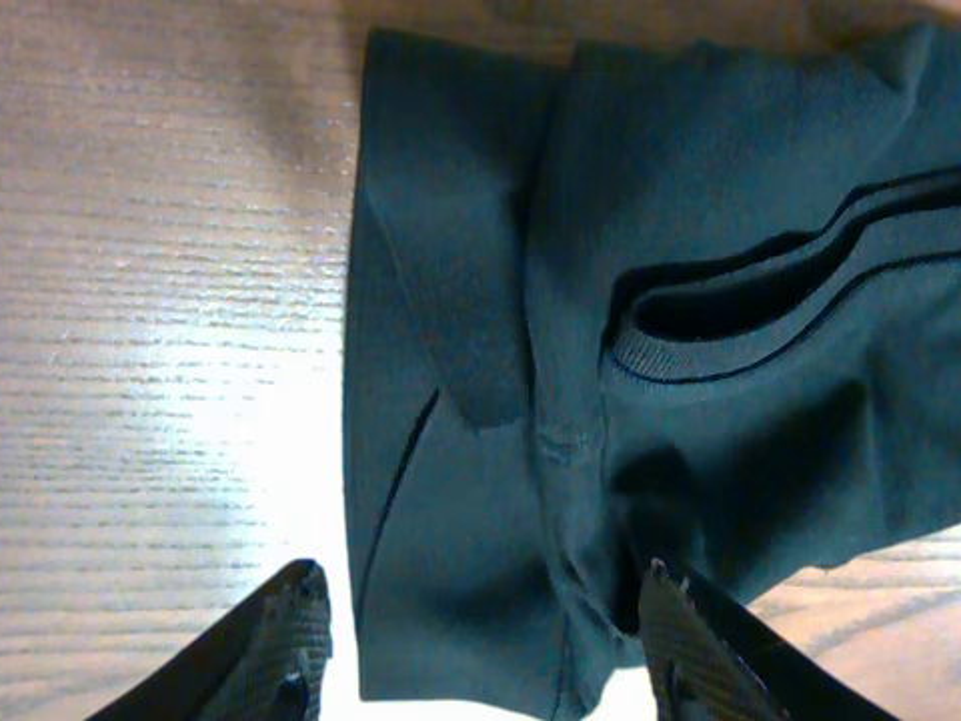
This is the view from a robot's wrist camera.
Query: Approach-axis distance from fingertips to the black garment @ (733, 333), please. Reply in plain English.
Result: 84 mm forward.
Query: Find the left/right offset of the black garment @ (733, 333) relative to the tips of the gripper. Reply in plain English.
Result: For the black garment @ (733, 333): 64 mm to the right.
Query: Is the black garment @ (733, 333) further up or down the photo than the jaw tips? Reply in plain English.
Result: The black garment @ (733, 333) is further up in the photo.
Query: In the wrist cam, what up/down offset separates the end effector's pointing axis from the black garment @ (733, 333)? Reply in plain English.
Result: Jog 5 mm up.
